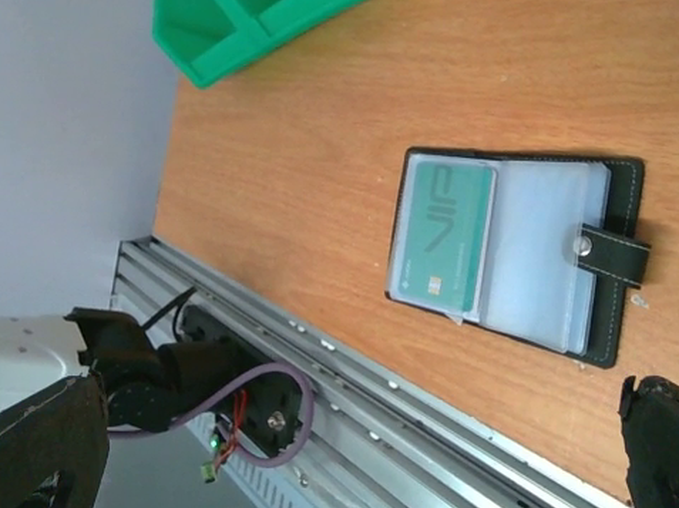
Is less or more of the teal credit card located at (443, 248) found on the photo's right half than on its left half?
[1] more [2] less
[1]
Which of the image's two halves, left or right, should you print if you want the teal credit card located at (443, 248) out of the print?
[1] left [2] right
[1]
